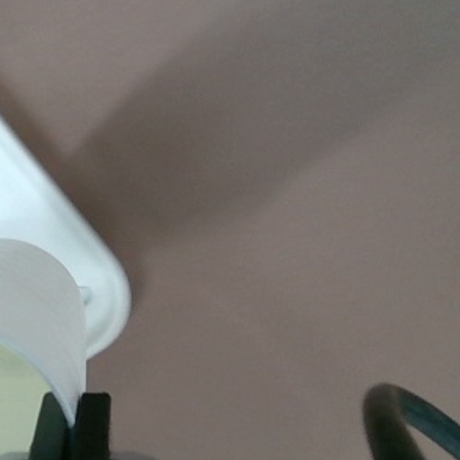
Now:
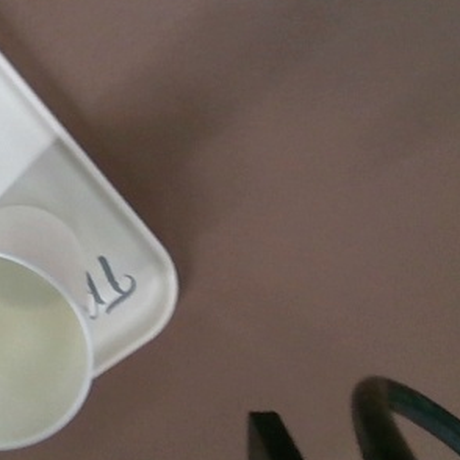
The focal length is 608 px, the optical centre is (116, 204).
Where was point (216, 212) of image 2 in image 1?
[168, 229]
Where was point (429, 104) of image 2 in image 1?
[376, 132]
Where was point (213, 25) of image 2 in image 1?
[166, 50]
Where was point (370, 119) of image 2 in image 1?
[318, 145]
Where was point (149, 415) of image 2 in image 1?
hidden
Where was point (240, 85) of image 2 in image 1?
[192, 108]
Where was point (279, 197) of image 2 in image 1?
[229, 217]
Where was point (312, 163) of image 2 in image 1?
[261, 185]
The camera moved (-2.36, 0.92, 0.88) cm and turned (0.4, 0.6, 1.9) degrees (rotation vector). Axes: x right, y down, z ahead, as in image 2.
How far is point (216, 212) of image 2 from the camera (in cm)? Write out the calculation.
Same point in image 1: (168, 229)
Lens distortion: small
Without the rotation = (168, 229) rotated by (-0.4, -0.6, -1.9) degrees = (162, 232)
Parallax in x = 162 − 216 = -54 px
Pixels from centre = 162 − 116 = 46 px
Depth = (focal length × move right − pixels from centre × move ahead) / parallax = (608 × (-2.36) − 46 × 0.88) / (-54) = (-1434.88 − 40.48) / (-54) = -1475.36 / (-54) = 27.3 cm
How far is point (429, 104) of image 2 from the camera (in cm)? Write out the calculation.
Same point in image 1: (376, 132)
Lens distortion: small
Without the rotation = (376, 132) rotated by (-0.4, -0.6, -1.9) degrees = (366, 128)
Parallax in x = 366 − 429 = -63 px
Pixels from centre = 366 − 116 = 250 px
Depth = (focal length × move right − pixels from centre × move ahead) / parallax = (608 × (-2.36) − 250 × 0.88) / (-63) = (-1434.88 − 220) / (-63) = -1654.88 / (-63) = 26.3 cm
